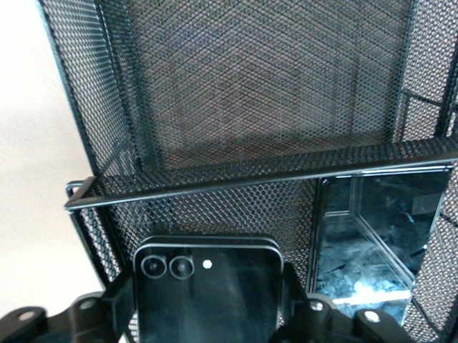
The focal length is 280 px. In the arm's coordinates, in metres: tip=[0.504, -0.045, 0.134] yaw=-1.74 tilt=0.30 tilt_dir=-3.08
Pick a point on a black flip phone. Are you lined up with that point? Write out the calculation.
Black flip phone: pixel (208, 293)
Where the gripper would land: (212, 273)
Offset right in the picture ≈ -0.002 m
Offset up in the picture ≈ 0.007 m (measured parallel to the ground, though from here the point appears below the landing spot)
Picture right, in the arm's axes = (cos(yaw), sin(yaw)) = (cos(-1.74), sin(-1.74)) = (-0.168, -0.986)
Picture up, in the arm's axes = (-sin(yaw), cos(yaw)) = (0.986, -0.168)
Move = offset right × picture right + offset up × picture up = -0.002 × (-0.168, -0.986) + 0.007 × (0.986, -0.168) = (0.007, 0.001) m
Target = tip + move = (0.504, -0.045) + (0.007, 0.001) = (0.511, -0.044) m
Distance to move = √(0.007² + 0.001²) = 0.007 m
Lined up (within 0.02 m)? 0.007 < 0.02, so yes
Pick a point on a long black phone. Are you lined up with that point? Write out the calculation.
Long black phone: pixel (371, 243)
Where the gripper would land: (212, 273)
Offset right in the picture ≈ 0.094 m
Offset up in the picture ≈ 0.016 m
Picture right, in the arm's axes = (cos(yaw), sin(yaw)) = (cos(-1.74), sin(-1.74)) = (-0.168, -0.986)
Picture up, in the arm's axes = (-sin(yaw), cos(yaw)) = (0.986, -0.168)
Move = offset right × picture right + offset up × picture up = 0.094 × (-0.168, -0.986) + 0.016 × (0.986, -0.168) = (0.000, -0.095) m
Target = tip + move = (0.504, -0.045) + (0.000, -0.095) = (0.504, -0.140) m
Distance to move = √(0.000² + (-0.095)²) = 0.095 m
Lined up (within 0.02 m)? 0.095 ≥ 0.02, so no
